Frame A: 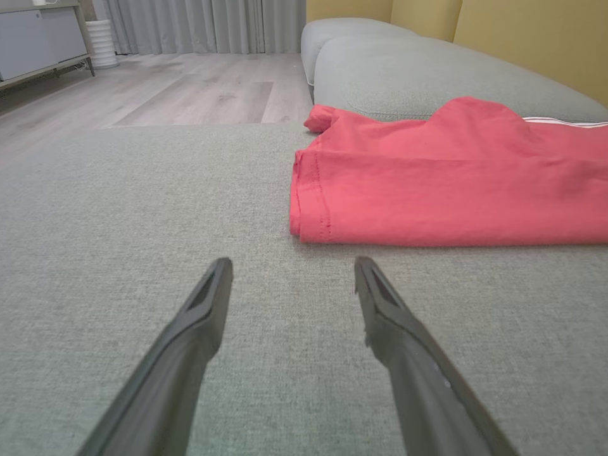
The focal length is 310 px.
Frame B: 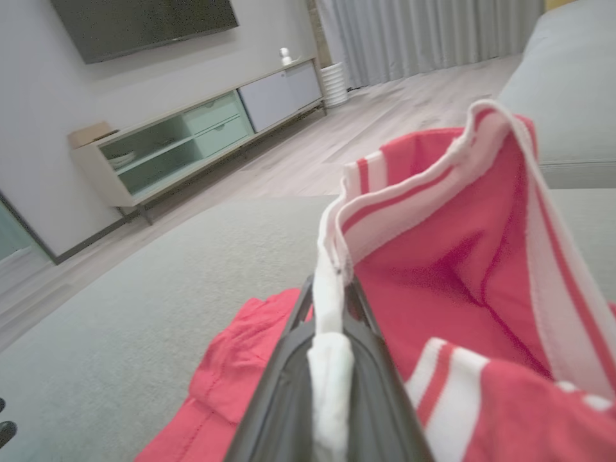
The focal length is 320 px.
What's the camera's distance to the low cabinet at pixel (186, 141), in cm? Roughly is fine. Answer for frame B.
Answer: Close to 207 cm.
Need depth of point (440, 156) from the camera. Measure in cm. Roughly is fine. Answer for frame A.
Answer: Estimated at 28 cm.
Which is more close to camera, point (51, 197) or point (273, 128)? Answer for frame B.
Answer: Point (51, 197) is closer to the camera.
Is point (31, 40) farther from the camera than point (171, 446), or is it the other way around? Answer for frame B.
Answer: Point (31, 40) lies farther out.
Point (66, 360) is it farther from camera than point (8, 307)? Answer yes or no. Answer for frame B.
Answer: no
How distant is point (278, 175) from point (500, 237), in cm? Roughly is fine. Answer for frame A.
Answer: Around 17 cm.
